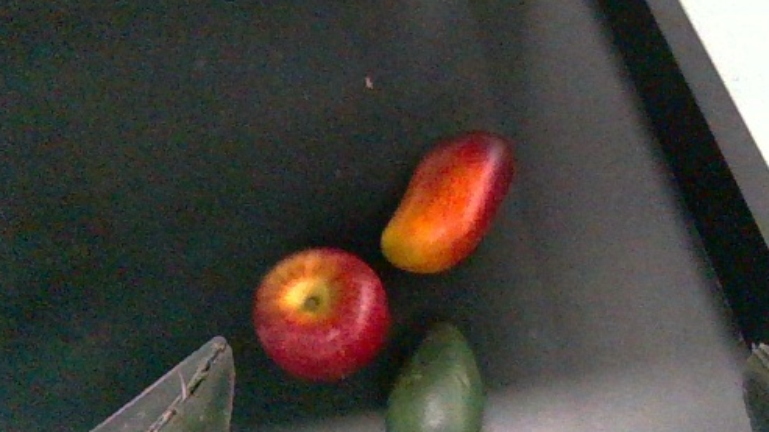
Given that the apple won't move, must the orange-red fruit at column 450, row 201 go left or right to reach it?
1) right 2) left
2
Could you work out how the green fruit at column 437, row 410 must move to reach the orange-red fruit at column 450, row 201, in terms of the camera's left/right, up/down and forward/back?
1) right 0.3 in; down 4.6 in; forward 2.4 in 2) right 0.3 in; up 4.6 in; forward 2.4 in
2
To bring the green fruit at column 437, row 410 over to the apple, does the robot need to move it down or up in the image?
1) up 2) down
1
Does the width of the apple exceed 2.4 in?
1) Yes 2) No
1
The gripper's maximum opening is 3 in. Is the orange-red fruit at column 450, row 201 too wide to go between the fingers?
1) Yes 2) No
2
